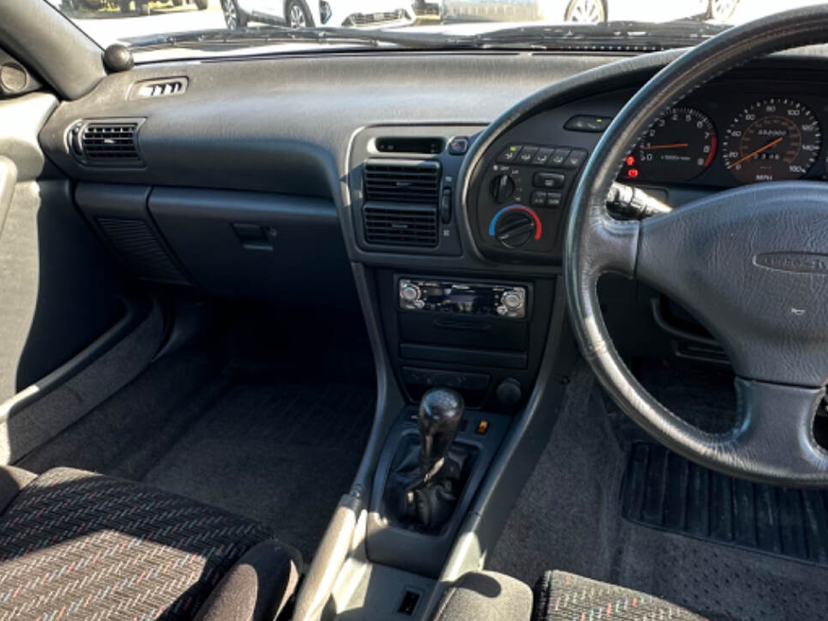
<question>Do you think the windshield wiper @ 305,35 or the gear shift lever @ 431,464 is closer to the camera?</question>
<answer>The closer one is the gear shift lever.</answer>
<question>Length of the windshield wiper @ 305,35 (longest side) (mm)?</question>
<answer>I'd say 437 mm.</answer>
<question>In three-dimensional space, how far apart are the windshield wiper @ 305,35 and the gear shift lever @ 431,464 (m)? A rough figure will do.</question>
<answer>About 0.61 m apart.</answer>
